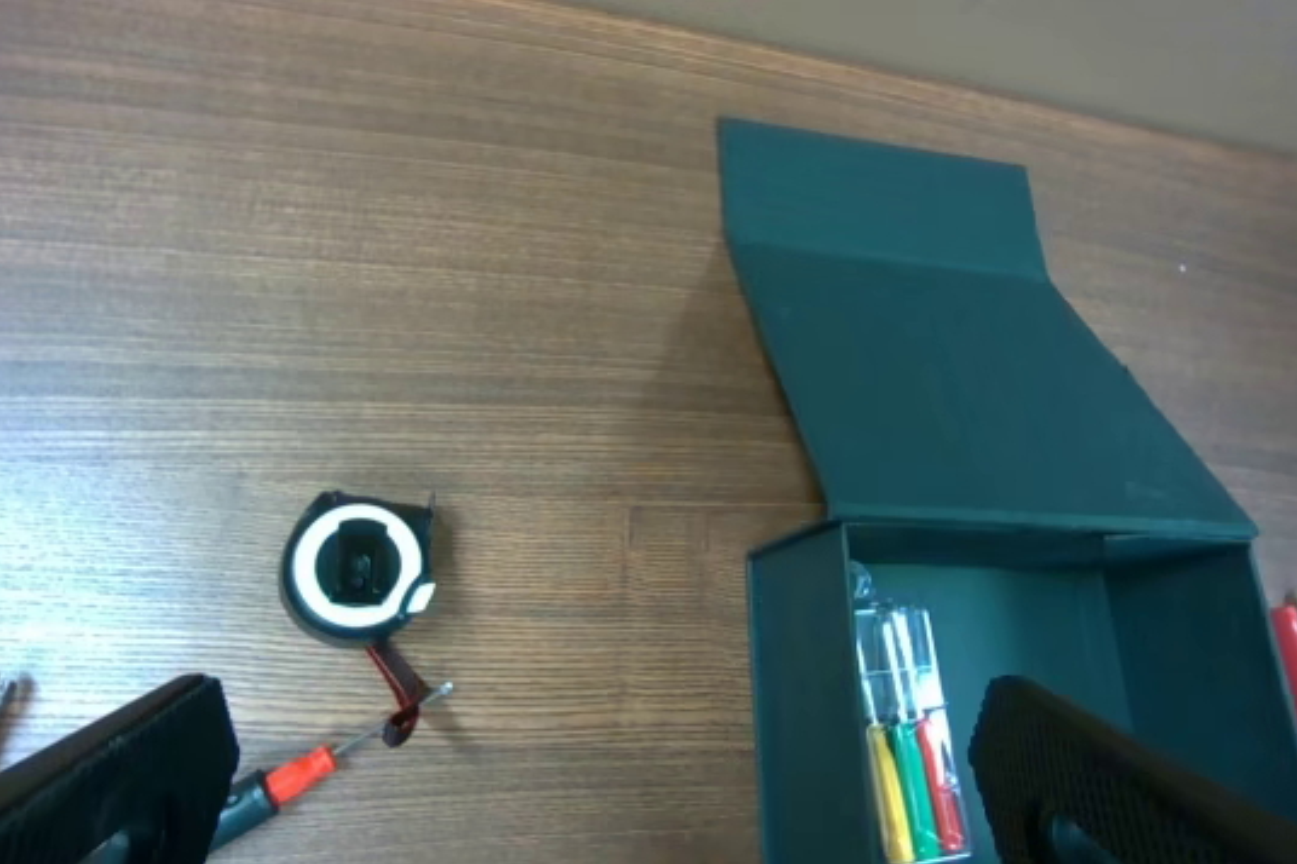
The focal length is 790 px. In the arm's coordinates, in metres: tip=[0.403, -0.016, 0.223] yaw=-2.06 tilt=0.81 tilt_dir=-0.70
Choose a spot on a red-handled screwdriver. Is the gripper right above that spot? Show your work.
Red-handled screwdriver: pixel (260, 792)
Going straight down, the gripper lands at: (476, 704)
Error right in the image ~ -0.075 m
Error up in the image ~ -0.031 m
Image right, in the arm's axes = (cos(yaw), sin(yaw)) = (cos(-2.06), sin(-2.06)) = (-0.470, -0.883)
Image up, in the arm's axes = (-sin(yaw), cos(yaw)) = (0.883, -0.470)
Move = error right * image right + error up * image up = -0.075 * (-0.470, -0.883) + (-0.031) * (0.883, -0.470) = (0.008, 0.081) m
Goal = tip + move = (0.403, -0.016) + (0.008, 0.081) = (0.411, 0.065) m
Length of the move = sqrt(0.008**2 + 0.081**2) = 0.081 m
Lined up (within 0.02 m)? 0.081 >= 0.02, so no
